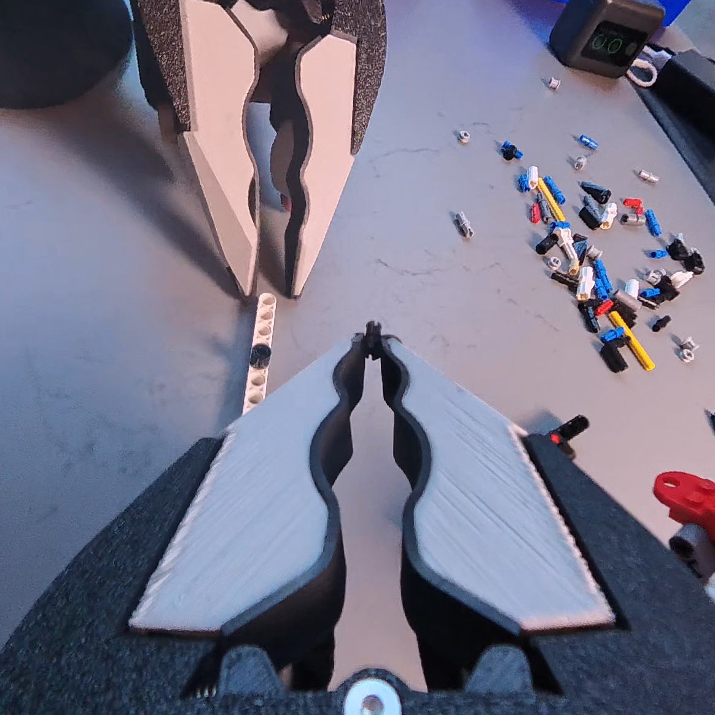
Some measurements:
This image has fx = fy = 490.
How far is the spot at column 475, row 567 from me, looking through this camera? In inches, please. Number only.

2.7

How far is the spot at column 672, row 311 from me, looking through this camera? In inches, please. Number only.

12.2

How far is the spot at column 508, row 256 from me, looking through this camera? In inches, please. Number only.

11.5

